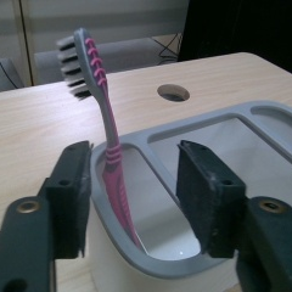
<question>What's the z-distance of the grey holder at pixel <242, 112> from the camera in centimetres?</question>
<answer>From the viewpoint of this photo, the grey holder at pixel <242, 112> is 18.2 cm away.</answer>
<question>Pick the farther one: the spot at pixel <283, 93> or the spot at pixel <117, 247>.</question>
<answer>Between the spot at pixel <283, 93> and the spot at pixel <117, 247>, the greater distance from the camera belongs to the spot at pixel <283, 93>.</answer>
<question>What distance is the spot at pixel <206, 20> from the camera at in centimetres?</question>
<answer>In this image, the depth of the spot at pixel <206, 20> is roughly 128.8 cm.</answer>
